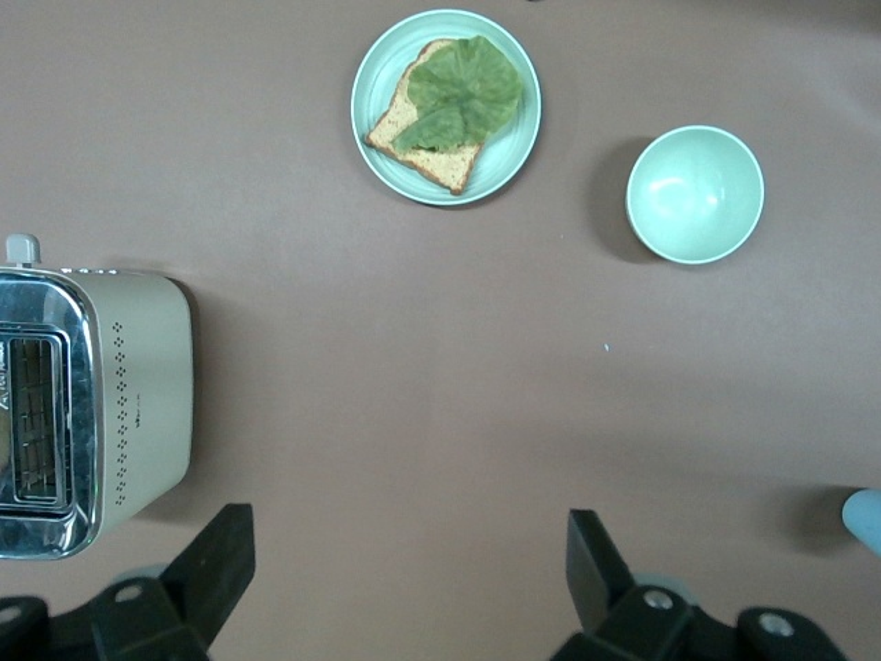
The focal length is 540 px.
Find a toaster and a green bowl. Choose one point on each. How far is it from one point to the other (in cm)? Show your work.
Toaster: at (90, 412), depth ≈ 44.5 cm
Green bowl: at (694, 194), depth ≈ 56.7 cm
Gap across the image ≈ 60.5 cm
Depth gap = 56.7 − 44.5 = 12.2 cm
Total distance = √(gap across the image² + depth gap²) = √(60.5² + 12.2²) = 61.7 cm
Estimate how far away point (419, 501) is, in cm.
62.3
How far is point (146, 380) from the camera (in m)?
0.512
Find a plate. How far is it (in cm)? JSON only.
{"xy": [375, 83], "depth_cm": 56.9}
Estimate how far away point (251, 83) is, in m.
0.585
